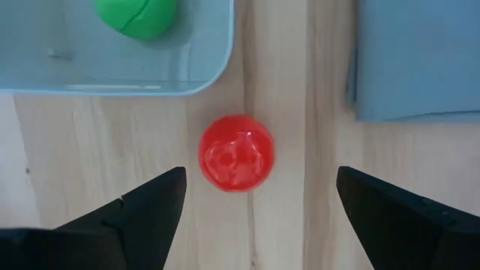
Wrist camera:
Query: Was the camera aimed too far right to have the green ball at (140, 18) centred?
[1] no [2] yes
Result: 2
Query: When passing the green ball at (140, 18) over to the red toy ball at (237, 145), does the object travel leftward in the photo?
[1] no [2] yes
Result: 1
